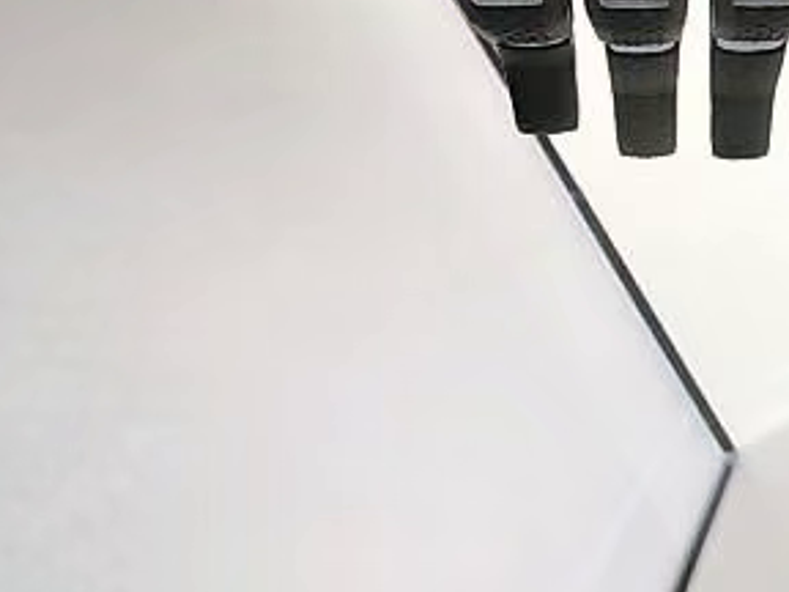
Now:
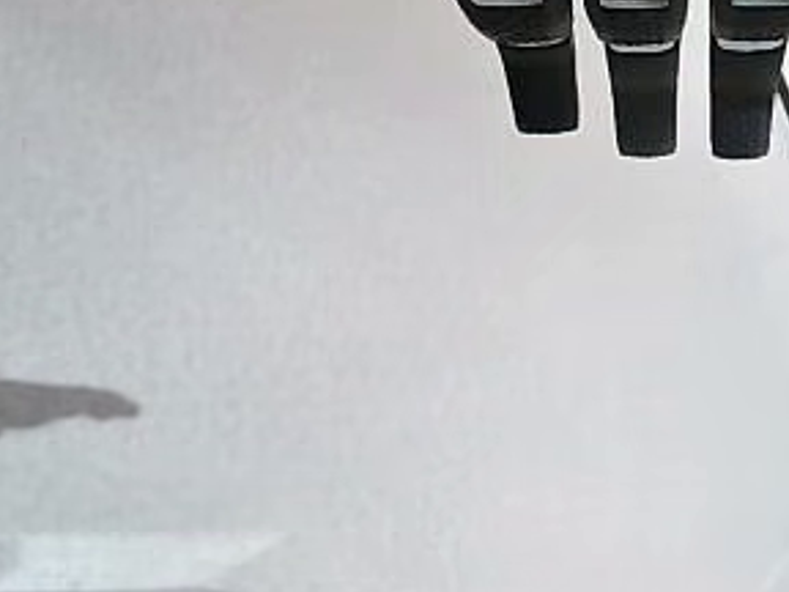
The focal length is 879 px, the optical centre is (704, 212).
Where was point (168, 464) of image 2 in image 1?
out of view
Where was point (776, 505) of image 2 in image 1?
[572, 505]
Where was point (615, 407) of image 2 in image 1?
[366, 433]
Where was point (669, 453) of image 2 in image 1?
[442, 473]
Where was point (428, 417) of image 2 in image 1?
[112, 488]
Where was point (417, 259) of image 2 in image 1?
[65, 294]
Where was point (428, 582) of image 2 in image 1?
out of view
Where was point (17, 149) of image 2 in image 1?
out of view
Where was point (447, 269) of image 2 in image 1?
[113, 303]
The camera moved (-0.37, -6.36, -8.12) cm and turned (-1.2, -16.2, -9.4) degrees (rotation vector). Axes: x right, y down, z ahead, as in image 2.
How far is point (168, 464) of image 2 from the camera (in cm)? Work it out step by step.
Match in image 1: out of view, so can't triangulate
Depth ~ 64.2 cm
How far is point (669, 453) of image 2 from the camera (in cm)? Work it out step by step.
Match in image 1: (442, 473)
Lens distortion: small
Corrected for the turn = (442, 473) rotated by (1.2, 16.2, 9.4) degrees = (662, 417)
Parallax in y = 417 - 453 = -36 px
Pixels from centre = 417 - 212 = 205 px
Depth = (focal length * move down - pixels from centre * move ahead) / parallax = (879 * (-6.36) - 205 * (-8.12)) / (-36) = (-5590.44 - (-1664.6)) / (-36) = -3925.84 / (-36) = 109.1 cm
